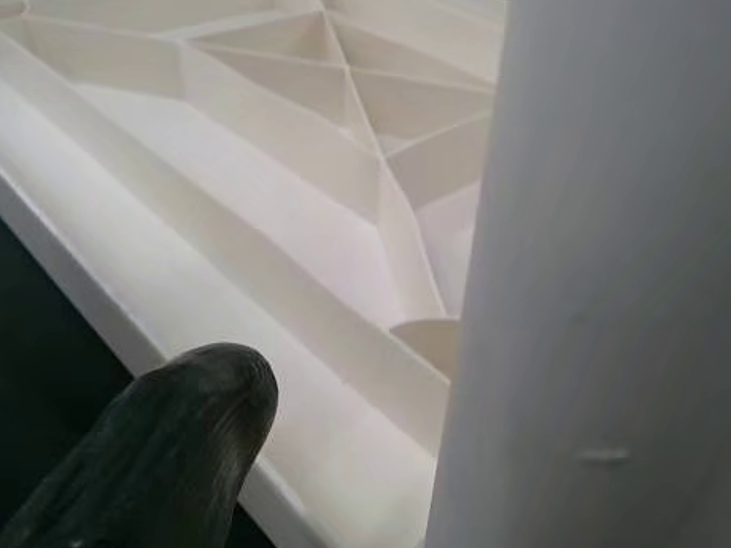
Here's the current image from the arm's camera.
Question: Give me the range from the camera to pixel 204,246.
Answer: Roughly 196 mm from the viewpoint.

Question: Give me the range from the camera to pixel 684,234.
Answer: Roughly 45 mm from the viewpoint.

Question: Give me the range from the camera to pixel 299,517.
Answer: Roughly 121 mm from the viewpoint.

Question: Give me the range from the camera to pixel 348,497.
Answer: Roughly 129 mm from the viewpoint.

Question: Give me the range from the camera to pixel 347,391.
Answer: Roughly 156 mm from the viewpoint.

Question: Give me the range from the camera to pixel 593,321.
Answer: Roughly 51 mm from the viewpoint.

